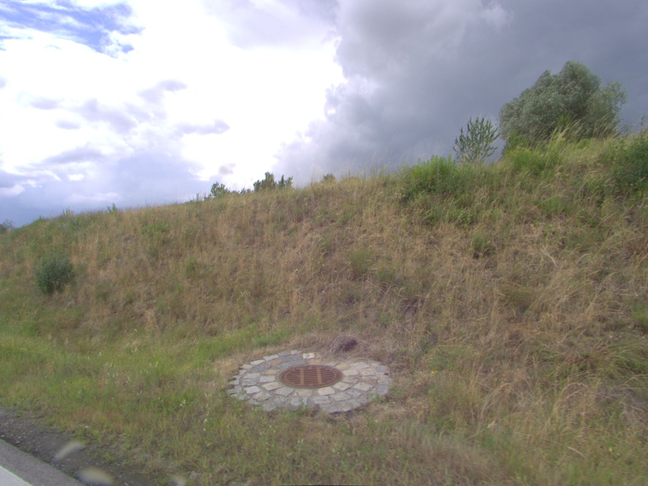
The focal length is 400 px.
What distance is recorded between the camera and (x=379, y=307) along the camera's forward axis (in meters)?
6.60

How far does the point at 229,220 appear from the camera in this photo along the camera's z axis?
11.8m

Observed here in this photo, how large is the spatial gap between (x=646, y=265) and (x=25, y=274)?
1809 cm

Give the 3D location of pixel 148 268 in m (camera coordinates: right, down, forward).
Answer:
(-4.79, 0.66, 10.82)

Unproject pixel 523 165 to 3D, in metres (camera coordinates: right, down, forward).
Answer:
(4.39, -1.63, 8.79)

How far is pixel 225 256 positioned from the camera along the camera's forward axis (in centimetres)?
995

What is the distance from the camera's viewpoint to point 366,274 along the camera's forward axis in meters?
7.35

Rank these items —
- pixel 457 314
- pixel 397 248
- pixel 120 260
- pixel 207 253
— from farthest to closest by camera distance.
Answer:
pixel 120 260 → pixel 207 253 → pixel 397 248 → pixel 457 314

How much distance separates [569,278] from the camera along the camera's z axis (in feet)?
19.2

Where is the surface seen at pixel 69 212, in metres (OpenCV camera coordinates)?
(-12.89, -1.48, 20.18)

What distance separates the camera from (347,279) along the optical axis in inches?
301

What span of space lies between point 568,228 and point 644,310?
2.10 metres

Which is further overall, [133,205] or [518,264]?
[133,205]

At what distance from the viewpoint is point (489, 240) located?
7101 millimetres

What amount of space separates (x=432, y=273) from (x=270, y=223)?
489cm

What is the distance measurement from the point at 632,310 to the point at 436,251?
304cm

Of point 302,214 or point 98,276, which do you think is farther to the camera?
point 98,276

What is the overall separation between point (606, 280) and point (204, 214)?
35.8 ft

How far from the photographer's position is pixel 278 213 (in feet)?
35.8

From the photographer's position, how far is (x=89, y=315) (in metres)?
9.82

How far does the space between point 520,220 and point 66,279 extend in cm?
1265

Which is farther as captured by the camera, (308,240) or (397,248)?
(308,240)

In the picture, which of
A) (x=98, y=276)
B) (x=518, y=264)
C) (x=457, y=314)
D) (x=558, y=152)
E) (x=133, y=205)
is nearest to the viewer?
(x=457, y=314)
